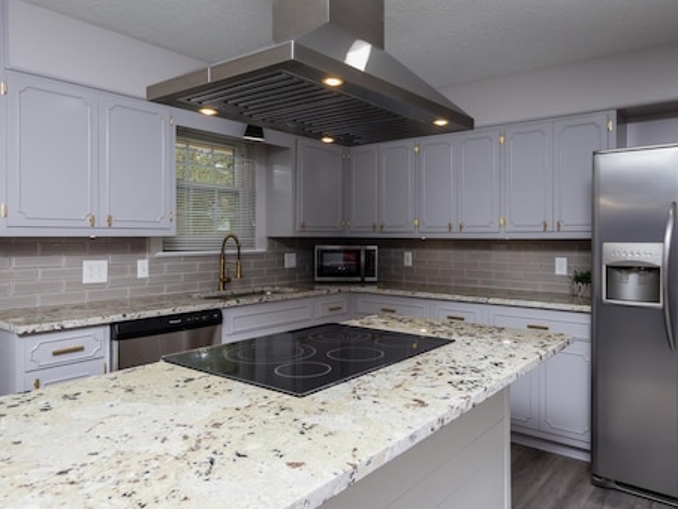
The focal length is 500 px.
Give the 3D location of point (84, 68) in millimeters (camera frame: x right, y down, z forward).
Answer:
(-1382, -1026, 2819)

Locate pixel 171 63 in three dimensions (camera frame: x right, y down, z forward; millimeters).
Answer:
(-1051, -1213, 3203)

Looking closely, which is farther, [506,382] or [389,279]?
[389,279]

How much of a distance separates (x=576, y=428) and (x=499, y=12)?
2438 millimetres

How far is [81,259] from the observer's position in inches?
124

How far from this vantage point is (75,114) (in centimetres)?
281

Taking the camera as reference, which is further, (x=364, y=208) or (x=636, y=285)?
(x=364, y=208)

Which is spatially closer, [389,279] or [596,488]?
[596,488]

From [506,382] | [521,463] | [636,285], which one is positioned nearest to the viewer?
[506,382]

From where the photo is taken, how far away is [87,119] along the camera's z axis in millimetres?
2858

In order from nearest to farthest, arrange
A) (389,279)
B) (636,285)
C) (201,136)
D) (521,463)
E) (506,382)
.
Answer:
(506,382) → (636,285) → (521,463) → (201,136) → (389,279)

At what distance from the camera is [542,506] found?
2.47m

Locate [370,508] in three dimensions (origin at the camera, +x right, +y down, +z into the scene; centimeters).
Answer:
(8, 65, 130)

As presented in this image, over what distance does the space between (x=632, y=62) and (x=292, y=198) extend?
8.52 feet

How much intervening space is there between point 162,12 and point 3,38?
2.48ft

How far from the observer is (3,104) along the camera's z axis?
2.57 meters

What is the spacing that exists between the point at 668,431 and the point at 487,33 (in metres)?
2.32

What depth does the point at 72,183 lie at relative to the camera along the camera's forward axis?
2819 mm

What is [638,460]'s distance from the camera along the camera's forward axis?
8.18 ft

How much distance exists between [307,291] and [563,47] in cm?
241

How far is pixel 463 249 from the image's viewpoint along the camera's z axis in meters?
4.04

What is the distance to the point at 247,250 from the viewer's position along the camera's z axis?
4.10 m

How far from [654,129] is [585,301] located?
1.27m
